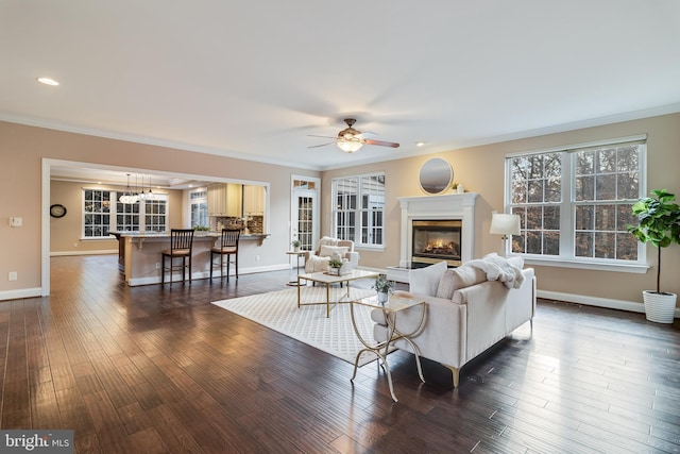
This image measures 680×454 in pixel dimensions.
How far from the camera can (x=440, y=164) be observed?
21.5 ft

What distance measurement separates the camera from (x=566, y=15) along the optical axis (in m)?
2.42

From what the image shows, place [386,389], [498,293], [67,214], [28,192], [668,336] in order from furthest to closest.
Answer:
[67,214] → [28,192] → [668,336] → [498,293] → [386,389]

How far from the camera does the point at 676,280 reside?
429 cm

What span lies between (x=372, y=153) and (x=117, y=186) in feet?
32.1

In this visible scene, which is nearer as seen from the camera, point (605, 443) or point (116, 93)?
point (605, 443)

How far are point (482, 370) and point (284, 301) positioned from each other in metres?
3.04

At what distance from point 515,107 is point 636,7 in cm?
202

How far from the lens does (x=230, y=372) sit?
8.73 ft

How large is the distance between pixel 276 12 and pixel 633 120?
16.9ft

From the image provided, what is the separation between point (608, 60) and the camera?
307 centimetres

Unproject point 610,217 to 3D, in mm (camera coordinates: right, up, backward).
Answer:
(4053, 143, -4820)

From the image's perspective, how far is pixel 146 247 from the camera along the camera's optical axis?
6.26 meters

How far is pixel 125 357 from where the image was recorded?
2922 mm

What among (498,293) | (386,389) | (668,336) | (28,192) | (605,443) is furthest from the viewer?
(28,192)

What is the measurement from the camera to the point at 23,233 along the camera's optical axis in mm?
5016

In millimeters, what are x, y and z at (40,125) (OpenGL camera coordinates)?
(-4698, 1585, -5051)

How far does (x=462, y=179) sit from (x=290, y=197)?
427 cm

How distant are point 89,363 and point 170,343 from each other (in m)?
0.65

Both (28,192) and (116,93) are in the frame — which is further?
(28,192)

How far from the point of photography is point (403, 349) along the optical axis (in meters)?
2.78

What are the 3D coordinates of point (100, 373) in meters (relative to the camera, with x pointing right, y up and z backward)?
(-1.94, -1.19, -2.61)

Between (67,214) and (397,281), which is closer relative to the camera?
(397,281)
